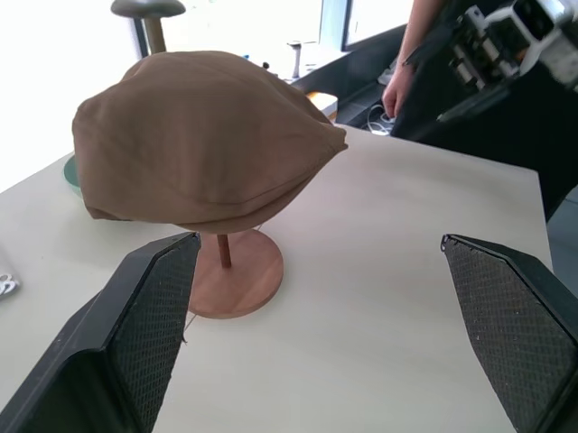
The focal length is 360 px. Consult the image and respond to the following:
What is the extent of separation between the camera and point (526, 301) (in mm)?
69

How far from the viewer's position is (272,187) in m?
0.275

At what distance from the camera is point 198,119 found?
10.07 inches

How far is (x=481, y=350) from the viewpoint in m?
0.084

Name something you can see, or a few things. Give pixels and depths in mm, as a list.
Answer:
- cap [194, 145]: 255 mm

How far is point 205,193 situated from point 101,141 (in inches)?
3.19

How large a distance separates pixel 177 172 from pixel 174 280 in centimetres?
18.8

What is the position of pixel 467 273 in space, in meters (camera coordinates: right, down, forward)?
(0.046, 0.015, 0.092)

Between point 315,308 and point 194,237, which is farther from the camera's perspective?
point 315,308

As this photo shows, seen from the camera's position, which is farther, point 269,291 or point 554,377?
point 269,291

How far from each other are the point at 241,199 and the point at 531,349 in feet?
0.720

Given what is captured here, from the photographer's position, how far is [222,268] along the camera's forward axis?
42.6 centimetres

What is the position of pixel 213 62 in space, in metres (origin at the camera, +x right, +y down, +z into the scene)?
(-0.060, -0.124, 0.282)

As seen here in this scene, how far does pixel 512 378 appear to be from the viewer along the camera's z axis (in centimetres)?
7.3

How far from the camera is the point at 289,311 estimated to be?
1.312 ft

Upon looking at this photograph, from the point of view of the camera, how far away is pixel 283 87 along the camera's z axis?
0.302m

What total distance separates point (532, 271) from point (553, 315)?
1.3 cm

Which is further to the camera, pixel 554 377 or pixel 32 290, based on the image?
pixel 32 290
